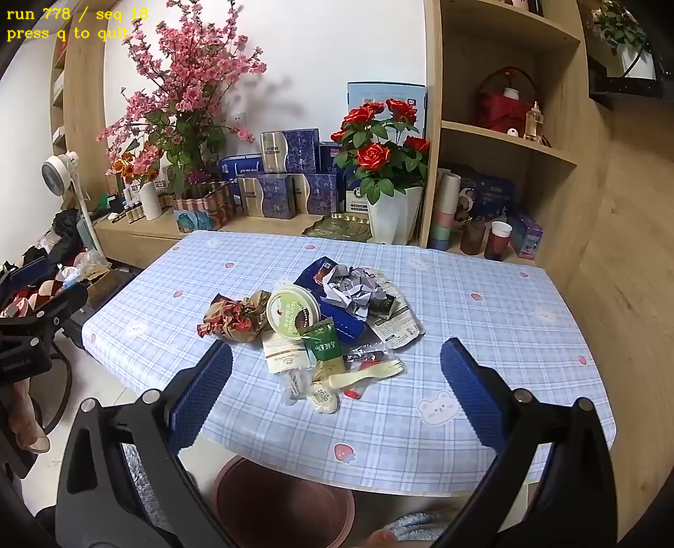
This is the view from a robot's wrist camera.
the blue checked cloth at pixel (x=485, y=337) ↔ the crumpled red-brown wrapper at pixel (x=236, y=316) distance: 44.9cm.
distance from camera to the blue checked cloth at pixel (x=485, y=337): 42.4cm.
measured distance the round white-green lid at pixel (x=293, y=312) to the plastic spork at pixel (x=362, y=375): 13.9cm.
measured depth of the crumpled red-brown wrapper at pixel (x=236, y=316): 39.7cm.
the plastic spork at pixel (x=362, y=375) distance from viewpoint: 35.7cm.
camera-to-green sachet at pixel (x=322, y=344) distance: 36.6cm.
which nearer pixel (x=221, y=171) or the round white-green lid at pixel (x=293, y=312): The round white-green lid at pixel (x=293, y=312).
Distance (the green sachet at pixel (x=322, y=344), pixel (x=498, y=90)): 94.5cm.
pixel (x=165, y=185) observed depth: 113.3cm.
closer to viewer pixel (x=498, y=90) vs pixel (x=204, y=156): Pixel (x=498, y=90).
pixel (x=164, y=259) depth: 68.3cm.
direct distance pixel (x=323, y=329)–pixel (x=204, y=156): 112.0cm.
